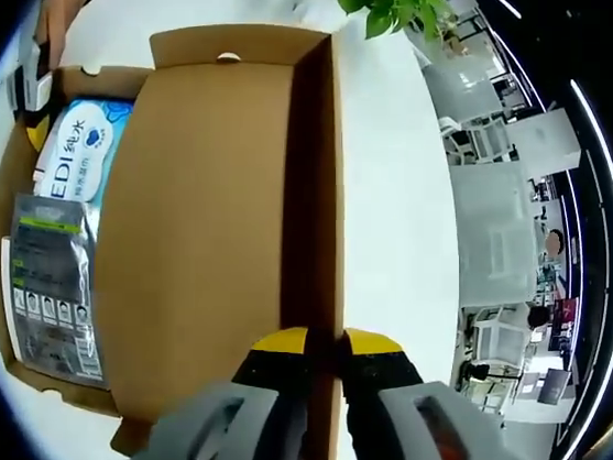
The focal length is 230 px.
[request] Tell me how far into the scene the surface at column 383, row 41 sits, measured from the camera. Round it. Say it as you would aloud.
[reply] fifty-six centimetres
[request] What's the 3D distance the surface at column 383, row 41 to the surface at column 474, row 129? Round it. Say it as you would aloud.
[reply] two hundred forty centimetres
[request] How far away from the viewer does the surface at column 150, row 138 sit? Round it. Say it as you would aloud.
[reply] thirteen centimetres
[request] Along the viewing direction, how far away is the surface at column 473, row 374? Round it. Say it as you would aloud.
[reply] two hundred seventeen centimetres
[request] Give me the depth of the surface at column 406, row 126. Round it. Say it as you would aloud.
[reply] fifty centimetres
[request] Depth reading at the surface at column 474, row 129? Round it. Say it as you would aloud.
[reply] two hundred seven centimetres
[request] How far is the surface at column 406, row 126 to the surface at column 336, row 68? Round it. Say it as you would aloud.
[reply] forty-seven centimetres
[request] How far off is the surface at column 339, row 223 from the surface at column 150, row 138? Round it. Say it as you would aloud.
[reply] fifteen centimetres
